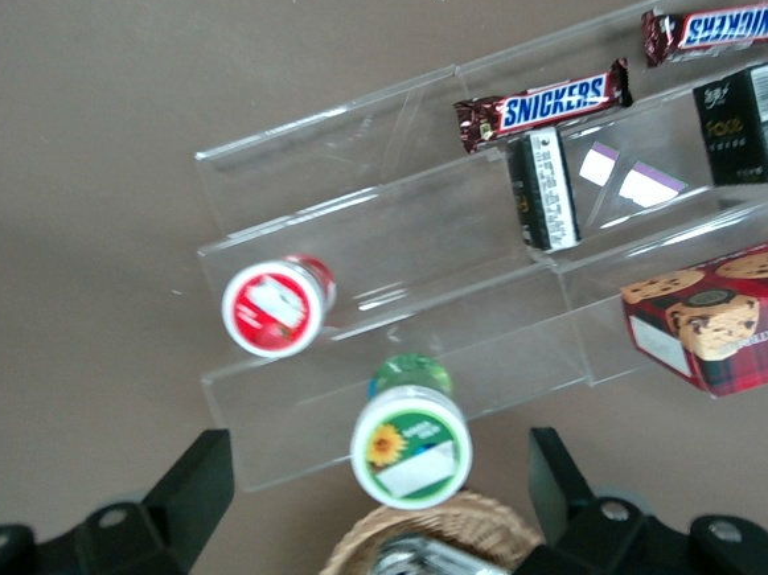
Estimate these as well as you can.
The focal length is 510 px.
If the jaws kept going straight ahead, would they pass within 4 cm of the red-white lid near (274, 300)? Write 1 for yes and 0 for no.
0
Determine the axial distance between the fingertips and the red-white lid near (274, 300).
roughly 13.4 cm
